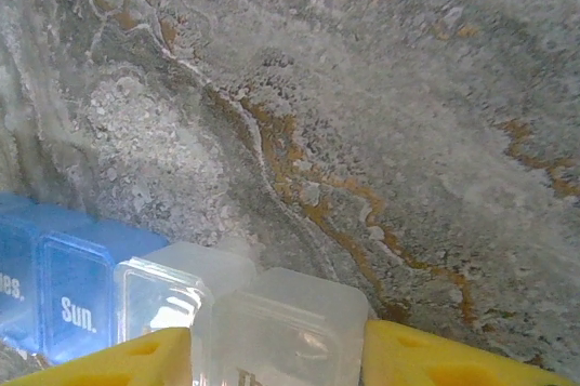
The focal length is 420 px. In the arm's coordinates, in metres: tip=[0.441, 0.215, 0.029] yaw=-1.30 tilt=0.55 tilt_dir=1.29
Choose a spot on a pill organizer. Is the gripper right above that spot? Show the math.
Pill organizer: at (288, 334)
Where the gripper would land: (278, 343)
Offset right in the image ≈ 0.005 m
Offset up in the image ≈ 0.006 m
Image right, in the arm's axes = (cos(yaw), sin(yaw)) = (cos(-1.30), sin(-1.30)) = (0.267, -0.964)
Image up, in the arm's axes = (-sin(yaw), cos(yaw)) = (0.964, 0.267)
Move = offset right × image right + offset up × image up = 0.005 × (0.267, -0.964) + 0.006 × (0.964, 0.267) = (0.007, -0.003) m
New position = tip + move = (0.441, 0.215) + (0.007, -0.003) = (0.448, 0.212) m
Length of the move = √(0.007² + (-0.003)²) = 0.008 m
Lined up (within 0.02 m)? 0.008 < 0.02, so yes
